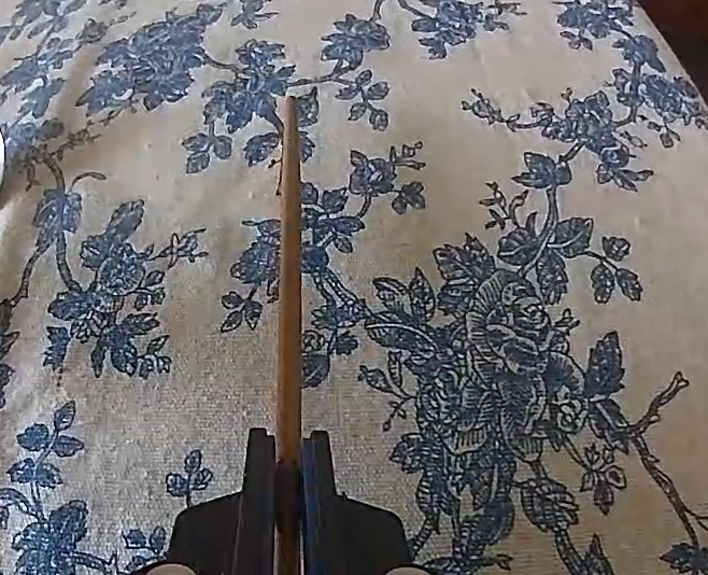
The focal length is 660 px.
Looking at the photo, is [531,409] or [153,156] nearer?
[531,409]

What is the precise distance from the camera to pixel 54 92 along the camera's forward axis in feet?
0.749

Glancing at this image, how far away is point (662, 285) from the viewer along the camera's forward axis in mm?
165

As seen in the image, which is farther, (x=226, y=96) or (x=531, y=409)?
(x=226, y=96)

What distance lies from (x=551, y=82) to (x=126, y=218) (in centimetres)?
14.8

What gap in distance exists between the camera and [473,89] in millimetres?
215

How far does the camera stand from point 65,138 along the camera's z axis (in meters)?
0.213

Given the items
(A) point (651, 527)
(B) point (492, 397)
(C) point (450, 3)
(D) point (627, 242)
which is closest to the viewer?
(A) point (651, 527)

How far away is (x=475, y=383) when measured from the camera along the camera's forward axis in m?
0.152

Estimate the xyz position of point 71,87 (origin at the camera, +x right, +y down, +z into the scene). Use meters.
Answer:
(-0.107, -0.077, 0.230)

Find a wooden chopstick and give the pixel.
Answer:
(287,264)

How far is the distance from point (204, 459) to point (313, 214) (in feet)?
0.246

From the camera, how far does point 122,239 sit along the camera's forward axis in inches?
7.20

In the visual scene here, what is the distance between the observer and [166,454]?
0.475 ft

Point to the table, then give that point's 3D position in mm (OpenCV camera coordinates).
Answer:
[506,100], at (51, -61, 210)

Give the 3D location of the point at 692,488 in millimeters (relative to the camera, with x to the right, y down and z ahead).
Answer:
(78, 45, 133)

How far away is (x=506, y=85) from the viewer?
0.215m

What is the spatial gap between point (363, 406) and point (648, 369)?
0.071 meters

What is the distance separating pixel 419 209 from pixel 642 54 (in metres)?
0.121
